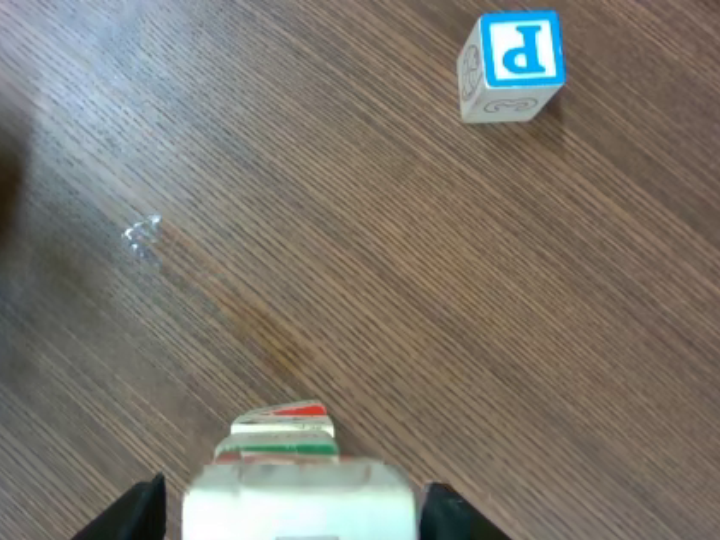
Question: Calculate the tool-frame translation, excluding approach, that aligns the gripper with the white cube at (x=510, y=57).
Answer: 0.079 meters to the right; 0.070 meters up

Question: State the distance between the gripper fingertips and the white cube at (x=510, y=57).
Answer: 0.186 meters

